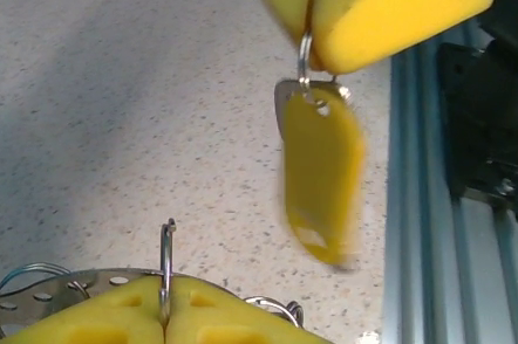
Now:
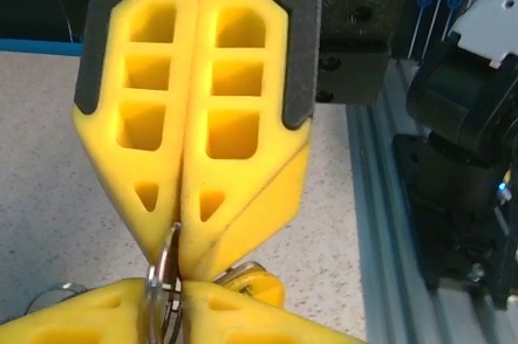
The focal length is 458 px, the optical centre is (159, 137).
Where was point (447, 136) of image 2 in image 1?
[516, 41]
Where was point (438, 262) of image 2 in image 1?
[467, 173]
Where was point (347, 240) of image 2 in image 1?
[377, 142]
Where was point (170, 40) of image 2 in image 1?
out of view
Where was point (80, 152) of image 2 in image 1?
[106, 20]
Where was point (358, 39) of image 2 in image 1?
moved
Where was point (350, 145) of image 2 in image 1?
hidden
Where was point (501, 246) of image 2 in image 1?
out of view
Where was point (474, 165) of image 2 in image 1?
out of view
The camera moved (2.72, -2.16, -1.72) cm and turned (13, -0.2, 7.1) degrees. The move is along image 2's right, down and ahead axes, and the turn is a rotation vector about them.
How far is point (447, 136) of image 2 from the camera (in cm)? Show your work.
Same point in image 1: (516, 41)
Lens distortion: too large to triangulate
Estimated depth ≈ 34.8 cm
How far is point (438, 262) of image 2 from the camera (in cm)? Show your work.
Same point in image 1: (467, 173)
Lens distortion: small
With the camera's turn undone = (467, 173) rotated by (-13, 0.2, -7.1) degrees = (489, 240)
Parallax in x = 489 − 438 = 51 px
Pixels from centre = 489 − 159 = 330 px
Depth = (focal length × move right − pixels from centre × move ahead) / parallax = (458 × 2.72 − 330 × (-1.72)) / 51 = (1245.76 − (-567.6)) / 51 = 1813.36 / 51 = 35.6 cm
